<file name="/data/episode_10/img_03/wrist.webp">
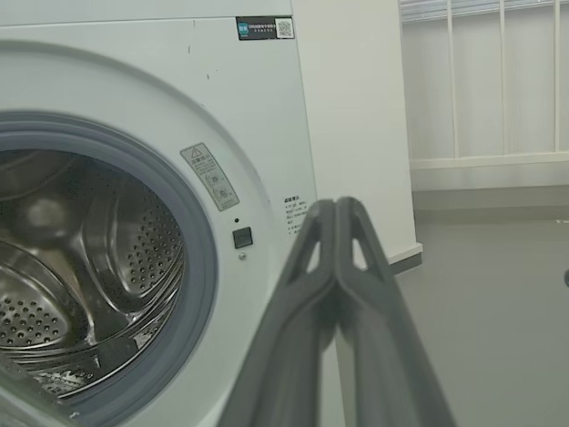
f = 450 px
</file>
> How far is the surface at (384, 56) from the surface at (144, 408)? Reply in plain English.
They're about 3.5 ft apart.
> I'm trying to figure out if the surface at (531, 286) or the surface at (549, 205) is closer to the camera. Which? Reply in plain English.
That would be the surface at (531, 286).
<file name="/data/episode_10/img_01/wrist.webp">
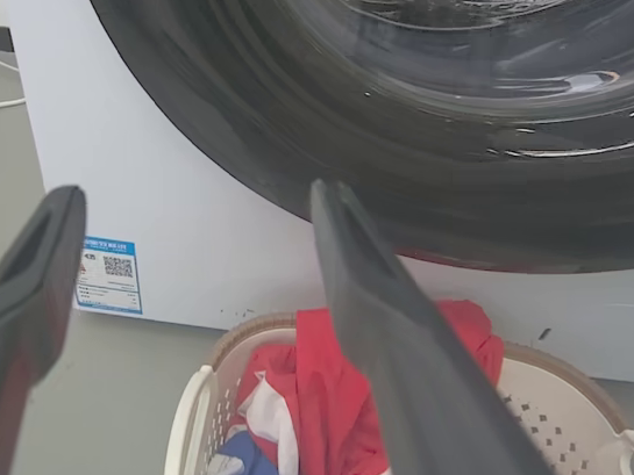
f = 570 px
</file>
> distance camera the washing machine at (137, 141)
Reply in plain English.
The camera is 1.4 ft from the washing machine at (137, 141).
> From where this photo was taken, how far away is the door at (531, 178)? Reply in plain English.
About 1.3 ft from the camera.
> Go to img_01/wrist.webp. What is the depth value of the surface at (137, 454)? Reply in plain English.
Its depth is about 1.7 ft.
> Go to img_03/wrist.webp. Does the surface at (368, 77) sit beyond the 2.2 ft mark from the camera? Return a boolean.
true
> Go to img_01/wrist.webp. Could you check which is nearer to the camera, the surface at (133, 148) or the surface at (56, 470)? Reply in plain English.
That would be the surface at (133, 148).
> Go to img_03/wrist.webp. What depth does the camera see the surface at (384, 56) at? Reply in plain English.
Approximately 4.1 ft.
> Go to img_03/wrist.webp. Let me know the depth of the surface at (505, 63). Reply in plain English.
About 5.8 ft.
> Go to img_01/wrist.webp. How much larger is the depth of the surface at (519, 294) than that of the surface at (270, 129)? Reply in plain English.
0.5 ft farther.
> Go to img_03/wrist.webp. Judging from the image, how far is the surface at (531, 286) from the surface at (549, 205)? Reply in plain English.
The distance is about 2.3 ft.
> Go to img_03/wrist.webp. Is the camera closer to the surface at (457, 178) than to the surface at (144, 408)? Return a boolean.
false
